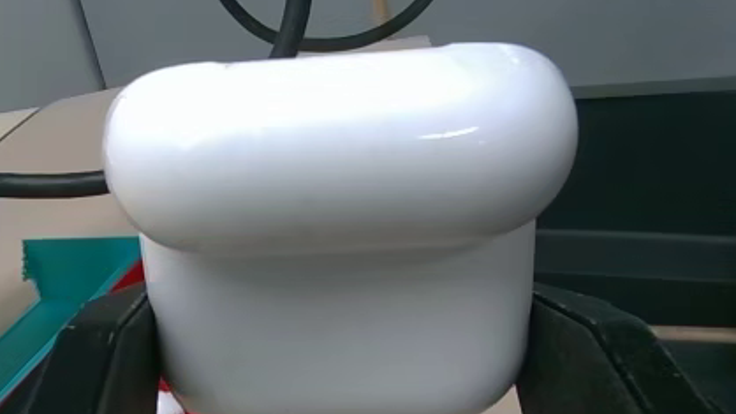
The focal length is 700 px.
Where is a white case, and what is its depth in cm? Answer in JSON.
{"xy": [338, 242], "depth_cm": 7.4}
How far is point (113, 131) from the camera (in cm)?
7.2
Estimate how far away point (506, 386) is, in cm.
9.0
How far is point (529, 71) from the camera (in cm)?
7.0
